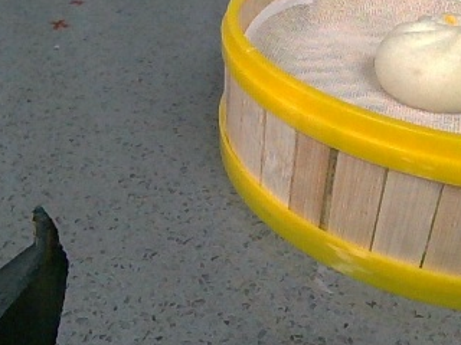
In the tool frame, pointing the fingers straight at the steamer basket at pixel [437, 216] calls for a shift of 52 millimeters to the right and 46 millimeters down.
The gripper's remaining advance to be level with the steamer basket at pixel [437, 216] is 69 millimeters.
